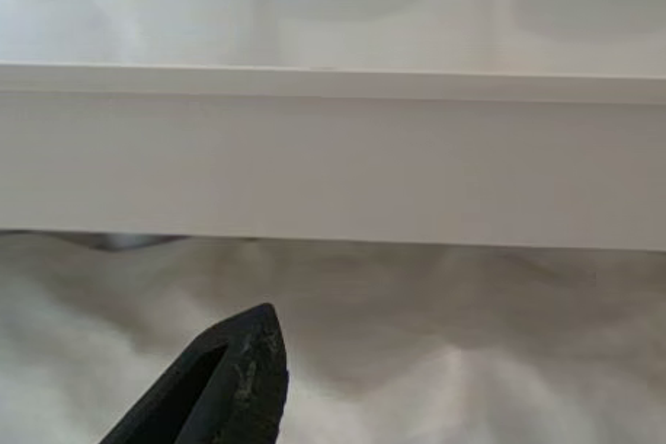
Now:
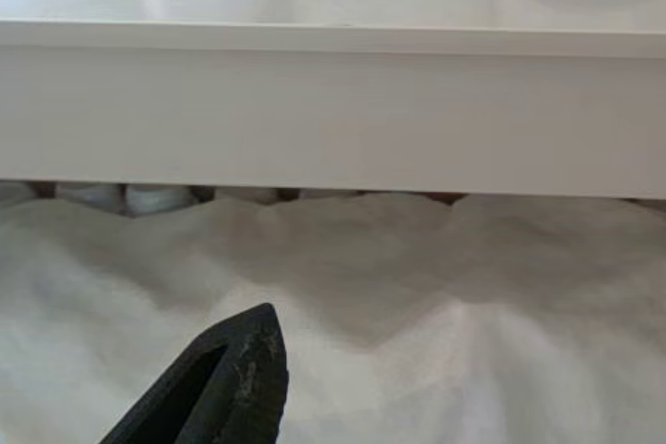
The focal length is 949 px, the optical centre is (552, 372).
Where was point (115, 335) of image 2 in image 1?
[90, 378]
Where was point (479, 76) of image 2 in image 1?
[472, 123]
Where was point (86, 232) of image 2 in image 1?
[62, 267]
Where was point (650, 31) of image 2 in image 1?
[660, 75]
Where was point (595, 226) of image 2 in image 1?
[597, 263]
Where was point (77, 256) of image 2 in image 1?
[52, 295]
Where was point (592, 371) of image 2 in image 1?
[594, 420]
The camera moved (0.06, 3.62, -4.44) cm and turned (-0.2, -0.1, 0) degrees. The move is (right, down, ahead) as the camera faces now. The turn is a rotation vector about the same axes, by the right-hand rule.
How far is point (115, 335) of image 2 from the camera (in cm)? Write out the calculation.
In image 1: (90, 378)
Lens distortion: small
Without the rotation = (90, 378) rotated by (0.2, 0.1, 0) degrees = (92, 375)
Disparity in y = 375 − 335 = 40 px
Pixels from centre = 375 − 372 = 3 px
Depth = (focal length × move down − pixels from centre × move ahead) ÷ disparity = (949 × 3.62 − 3 × (-4.44)) ÷ 40 = (3435.38 − (-13.32)) ÷ 40 = 3448.7 ÷ 40 = 86.2 cm
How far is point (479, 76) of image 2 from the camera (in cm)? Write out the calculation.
In image 1: (472, 123)
Lens distortion: small
Without the rotation = (472, 123) rotated by (0.2, 0.1, 0) degrees = (474, 119)
Disparity in y = 119 − 76 = 43 px
Pixels from centre = 119 − 372 = -253 px
Depth = (focal length × move down − pixels from centre × move ahead) ÷ disparity = (949 × 3.62 − (-253) × (-4.44)) ÷ 43 = (3435.38 − 1123.32) ÷ 43 = 2312.06 ÷ 43 = 53.8 cm
